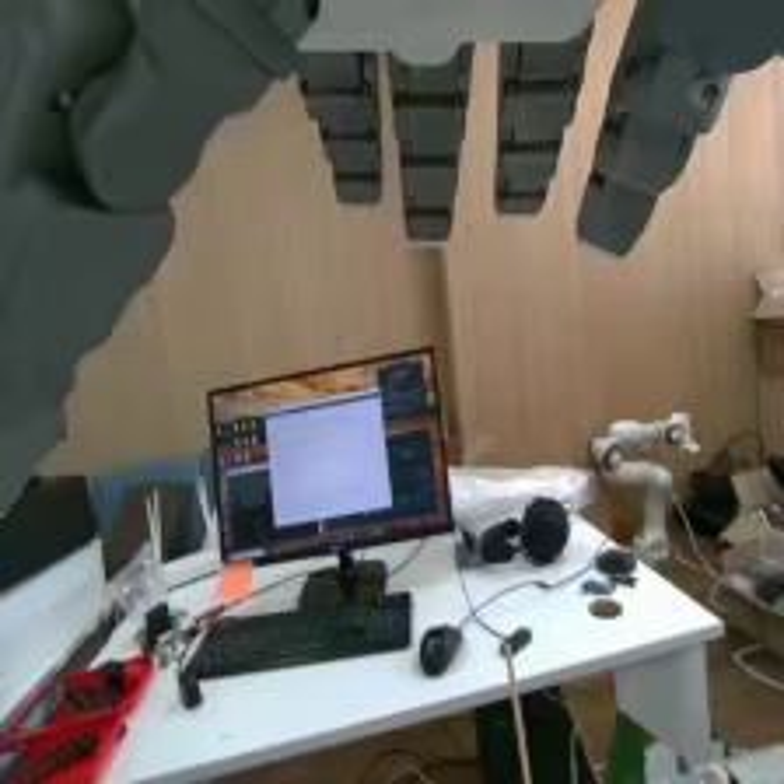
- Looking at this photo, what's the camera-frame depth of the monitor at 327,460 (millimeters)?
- 1077 millimeters
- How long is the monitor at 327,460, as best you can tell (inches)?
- 20.1 inches
